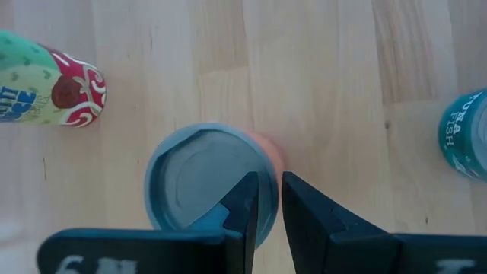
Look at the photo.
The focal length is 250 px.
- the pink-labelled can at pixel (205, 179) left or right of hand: Left
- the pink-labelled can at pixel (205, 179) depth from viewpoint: 119 mm
